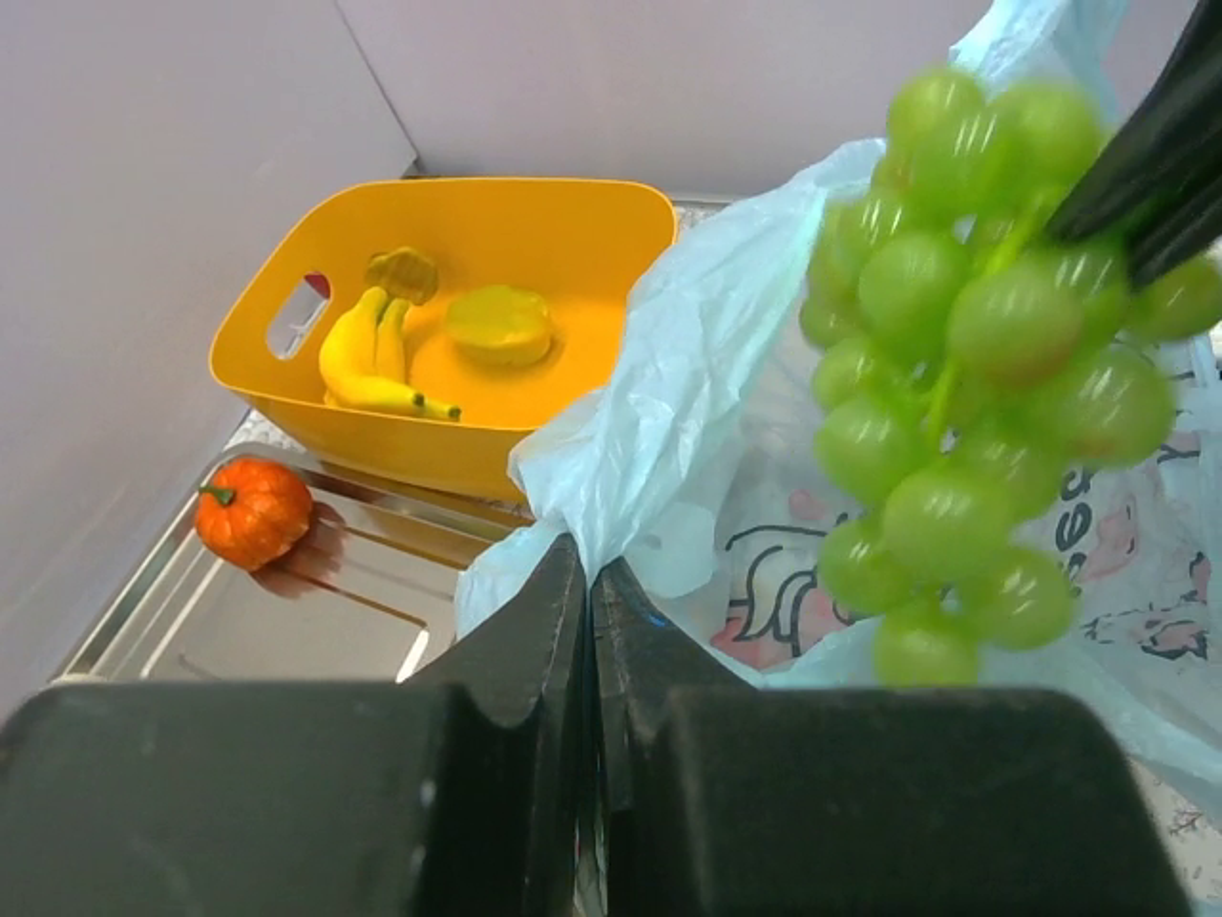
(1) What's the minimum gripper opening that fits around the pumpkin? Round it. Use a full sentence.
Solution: A gripper closing on the pumpkin needs an opening of about 7 cm.
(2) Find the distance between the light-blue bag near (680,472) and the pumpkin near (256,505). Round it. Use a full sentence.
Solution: Between the light-blue bag near (680,472) and the pumpkin near (256,505), the distance is 46 cm.
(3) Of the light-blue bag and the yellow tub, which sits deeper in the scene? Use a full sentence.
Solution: Seen from the camera, of the light-blue bag and the yellow tub the further one is the yellow tub.
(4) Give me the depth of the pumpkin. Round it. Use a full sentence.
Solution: The depth of the pumpkin is 52 cm.
